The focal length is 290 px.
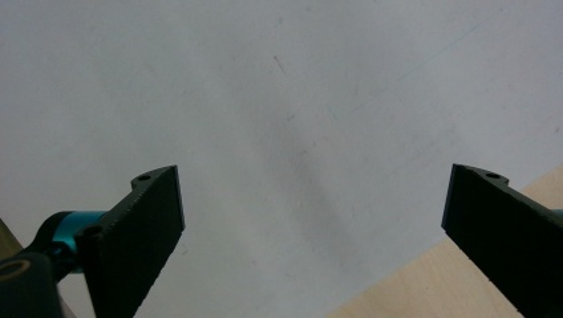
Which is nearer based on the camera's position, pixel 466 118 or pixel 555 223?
pixel 555 223

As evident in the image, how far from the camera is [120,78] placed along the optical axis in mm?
209

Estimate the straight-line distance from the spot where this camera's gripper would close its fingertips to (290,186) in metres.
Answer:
0.10

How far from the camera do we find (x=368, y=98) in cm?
21.2

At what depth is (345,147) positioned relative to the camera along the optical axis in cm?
21.3

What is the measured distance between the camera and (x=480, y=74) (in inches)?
8.32

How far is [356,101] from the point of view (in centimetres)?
21.2

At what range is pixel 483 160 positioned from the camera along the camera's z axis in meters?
0.21

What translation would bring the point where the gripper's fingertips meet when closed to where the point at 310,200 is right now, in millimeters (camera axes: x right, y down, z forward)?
(13, 25, 103)

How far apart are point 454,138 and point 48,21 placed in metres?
0.31

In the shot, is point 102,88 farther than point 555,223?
Yes

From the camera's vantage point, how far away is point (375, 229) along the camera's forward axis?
0.713ft

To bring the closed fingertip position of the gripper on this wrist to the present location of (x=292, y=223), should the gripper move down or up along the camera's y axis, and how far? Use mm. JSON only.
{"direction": "down", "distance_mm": 42}

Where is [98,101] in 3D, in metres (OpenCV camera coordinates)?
(-0.133, -0.042, 0.210)

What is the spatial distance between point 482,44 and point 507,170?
3.77 inches

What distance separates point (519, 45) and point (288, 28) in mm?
170

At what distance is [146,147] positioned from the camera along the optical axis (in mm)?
212

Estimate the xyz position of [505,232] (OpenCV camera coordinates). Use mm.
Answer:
(58, 19, 73)

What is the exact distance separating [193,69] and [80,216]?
159 mm

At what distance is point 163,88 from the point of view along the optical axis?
21.0cm

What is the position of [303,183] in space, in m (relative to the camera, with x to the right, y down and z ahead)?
(0.017, 0.018, 0.215)

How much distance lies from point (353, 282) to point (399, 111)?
5.25 inches

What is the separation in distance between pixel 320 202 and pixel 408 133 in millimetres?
83

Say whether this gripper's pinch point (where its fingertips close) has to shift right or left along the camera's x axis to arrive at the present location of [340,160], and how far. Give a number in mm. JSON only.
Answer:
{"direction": "right", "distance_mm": 35}

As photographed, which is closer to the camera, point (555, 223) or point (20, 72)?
point (555, 223)
